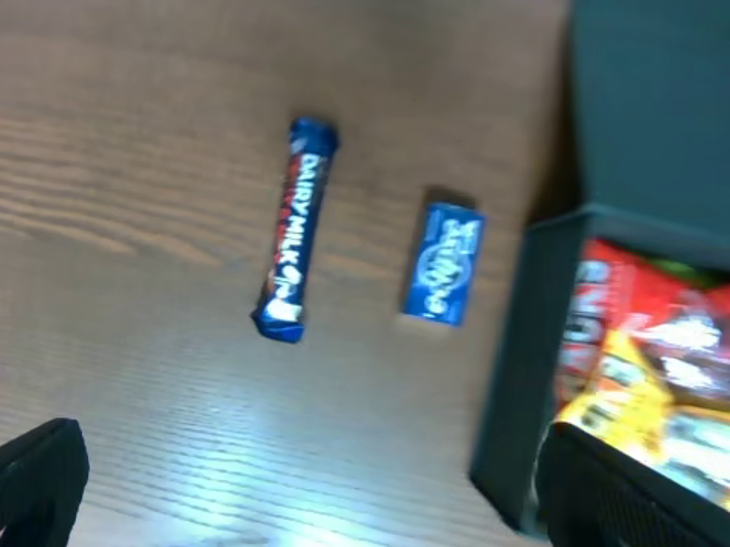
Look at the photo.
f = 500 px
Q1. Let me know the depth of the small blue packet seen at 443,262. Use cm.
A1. Approx. 32.4 centimeters.

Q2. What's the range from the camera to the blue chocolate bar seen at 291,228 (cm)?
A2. Approx. 31.9 centimeters.

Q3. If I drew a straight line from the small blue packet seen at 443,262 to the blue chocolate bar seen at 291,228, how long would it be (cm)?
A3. Approx. 10.2 centimeters.

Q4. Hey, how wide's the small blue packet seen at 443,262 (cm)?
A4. Approx. 3.9 centimeters.

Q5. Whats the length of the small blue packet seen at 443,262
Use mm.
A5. Approx. 79 millimeters.

